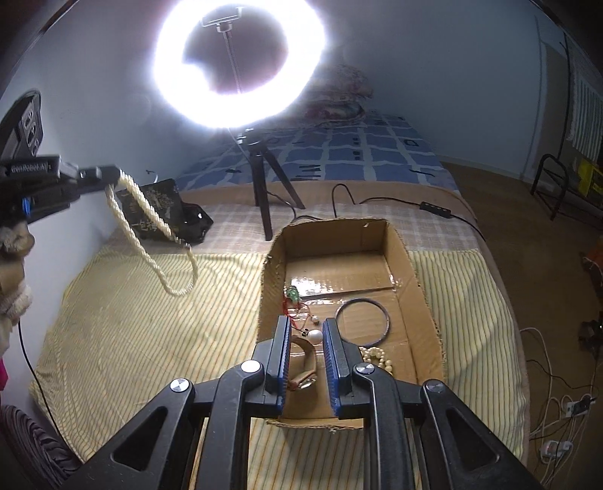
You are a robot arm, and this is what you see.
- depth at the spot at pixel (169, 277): 377mm
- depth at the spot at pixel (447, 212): 404mm
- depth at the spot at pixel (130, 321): 316mm
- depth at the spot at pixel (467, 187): 1130mm
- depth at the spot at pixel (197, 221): 430mm
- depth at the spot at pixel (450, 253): 331mm
